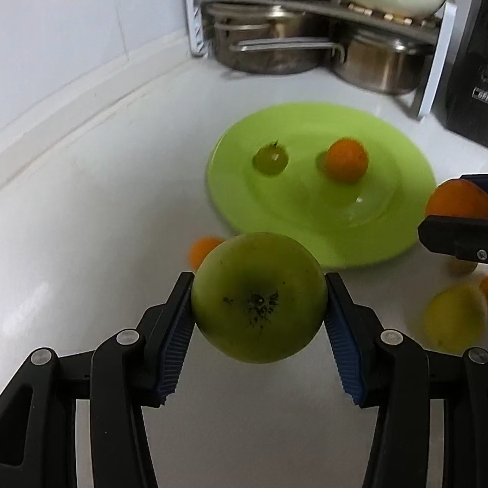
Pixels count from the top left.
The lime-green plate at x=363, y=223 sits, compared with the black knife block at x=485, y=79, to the left in the photo.
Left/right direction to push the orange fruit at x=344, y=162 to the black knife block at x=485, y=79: right.
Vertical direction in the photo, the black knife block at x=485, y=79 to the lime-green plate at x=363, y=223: down.
